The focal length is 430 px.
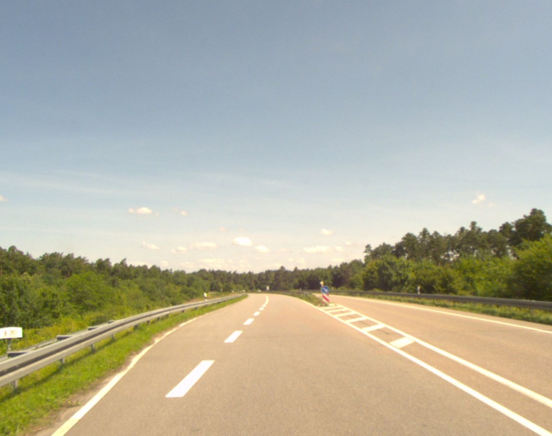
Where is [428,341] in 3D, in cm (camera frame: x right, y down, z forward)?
(430, 346, 1169)

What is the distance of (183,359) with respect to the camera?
9861 mm

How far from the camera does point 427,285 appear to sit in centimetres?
4263

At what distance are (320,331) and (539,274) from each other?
566 inches

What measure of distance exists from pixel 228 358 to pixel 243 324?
29.5ft

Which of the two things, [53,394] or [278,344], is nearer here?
[53,394]

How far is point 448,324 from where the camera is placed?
1598 cm

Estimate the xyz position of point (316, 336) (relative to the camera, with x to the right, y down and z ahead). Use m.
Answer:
(1.32, 3.87, 13.58)

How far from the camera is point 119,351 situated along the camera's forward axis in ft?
34.4

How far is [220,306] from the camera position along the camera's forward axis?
111 ft

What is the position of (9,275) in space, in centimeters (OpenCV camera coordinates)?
(-2460, 542, 3947)

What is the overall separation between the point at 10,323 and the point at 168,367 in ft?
114

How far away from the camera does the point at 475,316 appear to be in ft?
63.8

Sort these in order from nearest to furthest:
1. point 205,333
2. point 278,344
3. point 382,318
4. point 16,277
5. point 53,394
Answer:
point 53,394 < point 278,344 < point 205,333 < point 382,318 < point 16,277

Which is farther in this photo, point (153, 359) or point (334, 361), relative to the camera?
point (153, 359)

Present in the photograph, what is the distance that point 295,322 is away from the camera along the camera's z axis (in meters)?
19.1

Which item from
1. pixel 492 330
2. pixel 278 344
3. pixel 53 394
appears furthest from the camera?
pixel 492 330

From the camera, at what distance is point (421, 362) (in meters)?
8.68

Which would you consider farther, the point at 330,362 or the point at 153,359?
the point at 153,359

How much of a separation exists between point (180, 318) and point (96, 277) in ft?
207

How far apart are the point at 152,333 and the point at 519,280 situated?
20136 mm

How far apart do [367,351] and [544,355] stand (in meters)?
3.85

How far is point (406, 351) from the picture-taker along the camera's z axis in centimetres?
1016
